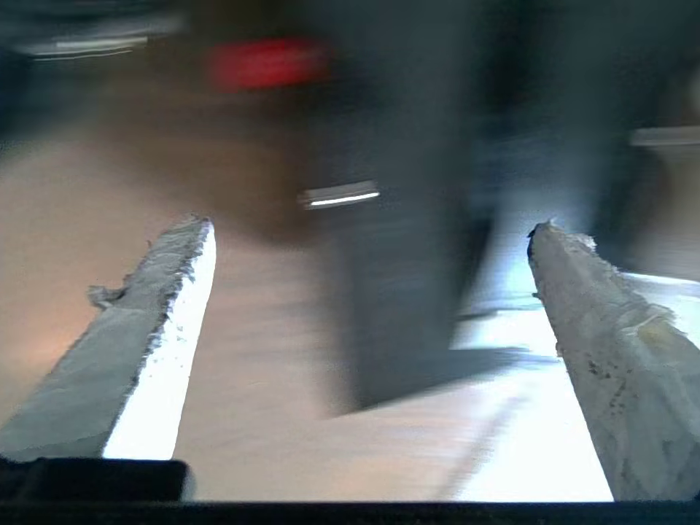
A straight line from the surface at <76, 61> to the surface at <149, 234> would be 11.1 centimeters long.
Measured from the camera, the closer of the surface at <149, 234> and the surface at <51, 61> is the surface at <51, 61>.
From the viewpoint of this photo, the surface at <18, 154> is 26.2 centimeters away.
